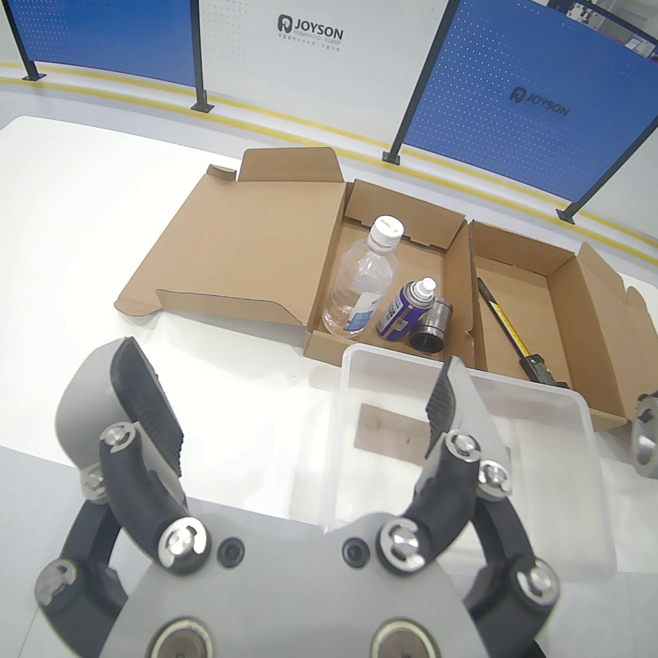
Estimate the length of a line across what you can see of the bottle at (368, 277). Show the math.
Physical size ≈ 6.2 cm
Edge pixels: (339, 267), (390, 285)
Apparent size = √((390 − 339)² + (285 − 267)²) = 54 px
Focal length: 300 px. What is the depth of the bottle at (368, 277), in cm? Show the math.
Depth = focal length × physical size ÷ apparent size = 300 × 6.2 ÷ 54 = 34.4 cm
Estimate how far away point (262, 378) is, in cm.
39.4
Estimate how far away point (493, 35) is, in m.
1.495
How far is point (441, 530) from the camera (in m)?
0.065
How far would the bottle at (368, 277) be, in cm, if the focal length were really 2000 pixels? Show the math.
Depth = focal length × physical size ÷ apparent size = 2000 × 6.2 ÷ 54 = 229.6 cm
